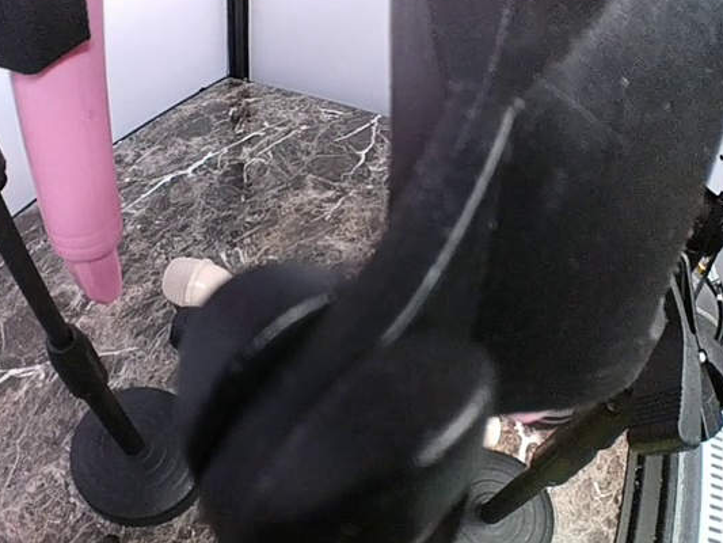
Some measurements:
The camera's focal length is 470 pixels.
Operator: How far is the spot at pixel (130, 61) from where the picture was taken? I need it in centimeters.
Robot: around 58.2 cm
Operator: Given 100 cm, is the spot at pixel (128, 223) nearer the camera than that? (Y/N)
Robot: Y
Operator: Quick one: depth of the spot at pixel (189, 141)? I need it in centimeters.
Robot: around 59.8 cm
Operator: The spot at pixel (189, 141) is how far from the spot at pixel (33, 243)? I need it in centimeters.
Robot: around 25.9 cm
